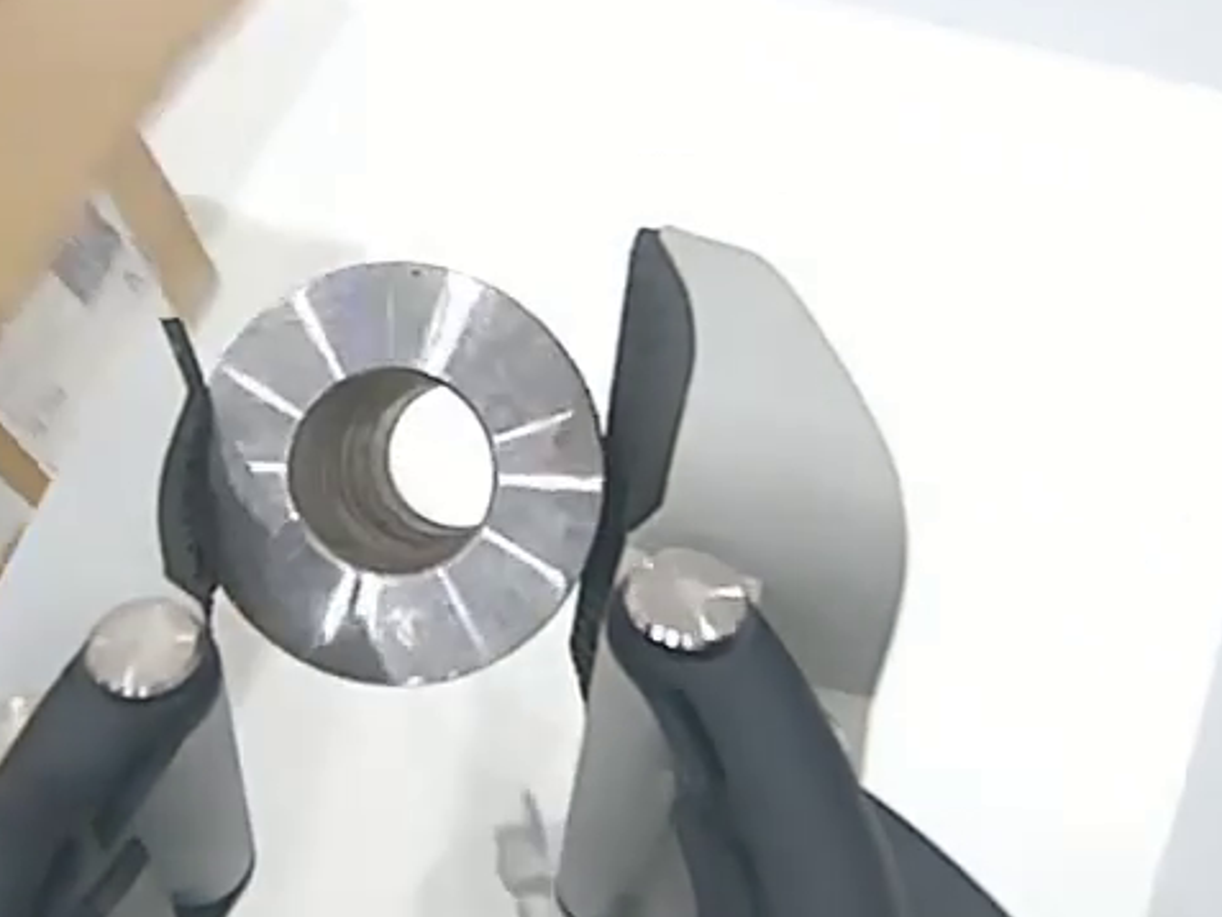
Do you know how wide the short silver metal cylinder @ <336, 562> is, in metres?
0.034 m
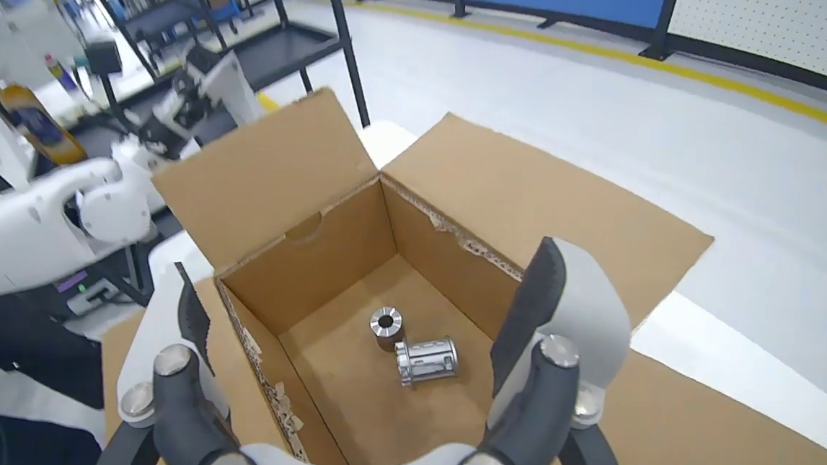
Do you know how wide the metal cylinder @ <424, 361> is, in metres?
0.040 m
